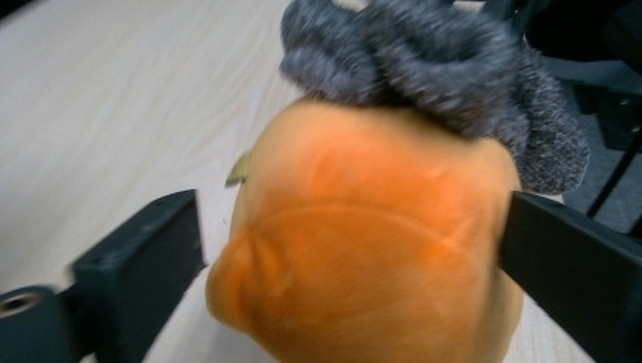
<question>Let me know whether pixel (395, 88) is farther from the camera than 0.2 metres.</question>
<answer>nope</answer>
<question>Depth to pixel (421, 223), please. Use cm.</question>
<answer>8.7 centimetres.</answer>
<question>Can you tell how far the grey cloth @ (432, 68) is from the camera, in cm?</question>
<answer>Looks like 9.4 centimetres.</answer>
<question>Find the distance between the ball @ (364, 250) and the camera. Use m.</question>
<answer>About 0.086 metres from the camera.</answer>
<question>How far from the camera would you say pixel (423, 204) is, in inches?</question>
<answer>The camera is 3.5 inches from pixel (423, 204).</answer>
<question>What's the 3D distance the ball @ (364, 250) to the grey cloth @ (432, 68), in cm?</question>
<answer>They're about 5.5 centimetres apart.</answer>
